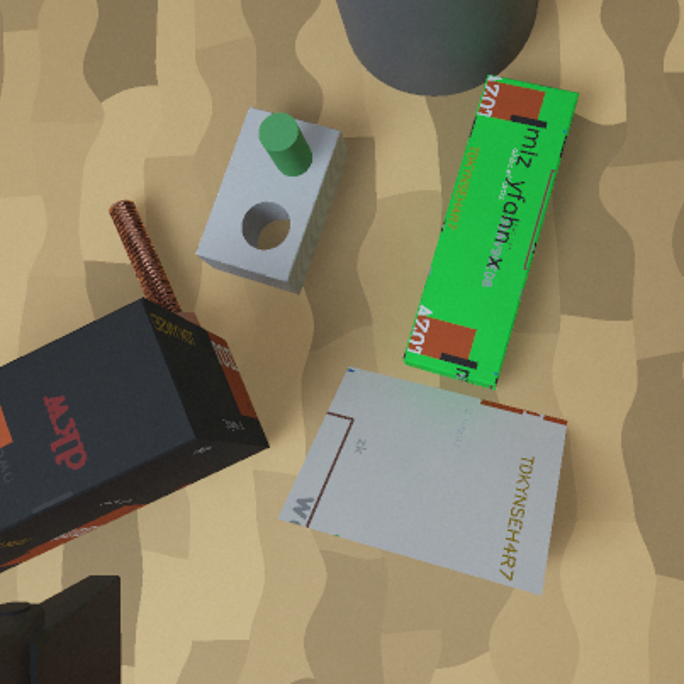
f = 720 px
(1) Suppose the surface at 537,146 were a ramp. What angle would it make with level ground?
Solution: approx. 0 deg
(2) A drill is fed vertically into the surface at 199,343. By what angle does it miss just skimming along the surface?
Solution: approx. 0 deg
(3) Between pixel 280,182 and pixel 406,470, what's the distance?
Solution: approx. 12.8 centimetres
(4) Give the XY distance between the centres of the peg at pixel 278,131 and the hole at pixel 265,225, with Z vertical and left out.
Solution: approx. 3.0 centimetres
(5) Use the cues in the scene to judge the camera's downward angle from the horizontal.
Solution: approx. 75 deg
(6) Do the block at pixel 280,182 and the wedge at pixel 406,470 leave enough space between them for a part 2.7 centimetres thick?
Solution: yep
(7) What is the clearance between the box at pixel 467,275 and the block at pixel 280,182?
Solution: approx. 5.1 centimetres
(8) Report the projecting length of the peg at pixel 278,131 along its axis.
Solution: approx. 2.4 centimetres
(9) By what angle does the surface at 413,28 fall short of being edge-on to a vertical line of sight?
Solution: approx. 1 deg
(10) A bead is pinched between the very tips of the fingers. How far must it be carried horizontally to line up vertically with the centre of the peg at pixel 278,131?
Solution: approx. 16.6 centimetres
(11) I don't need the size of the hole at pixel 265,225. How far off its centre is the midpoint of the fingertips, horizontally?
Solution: approx. 14.6 centimetres
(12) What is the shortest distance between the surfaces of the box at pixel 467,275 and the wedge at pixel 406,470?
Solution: approx. 0.5 centimetres
